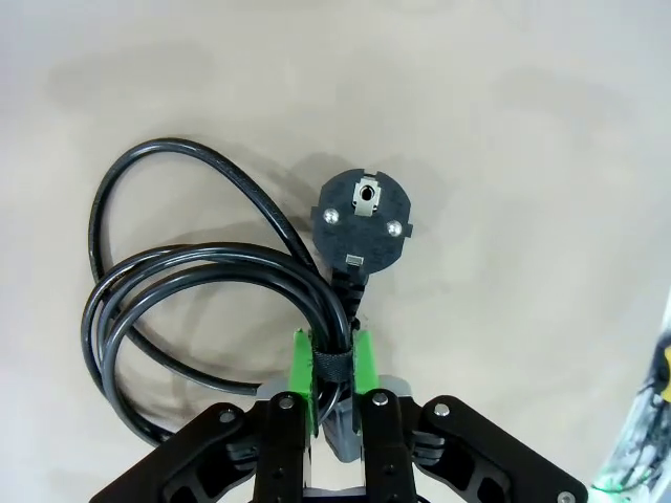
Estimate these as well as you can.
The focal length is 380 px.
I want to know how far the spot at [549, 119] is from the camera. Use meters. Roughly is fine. 0.16 meters
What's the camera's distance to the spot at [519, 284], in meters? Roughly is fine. 0.18 meters
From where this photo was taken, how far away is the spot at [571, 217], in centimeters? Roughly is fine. 17 centimeters
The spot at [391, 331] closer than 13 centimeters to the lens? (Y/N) N
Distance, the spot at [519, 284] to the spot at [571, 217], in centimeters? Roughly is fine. 5 centimeters
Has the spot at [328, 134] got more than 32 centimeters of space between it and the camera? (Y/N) N
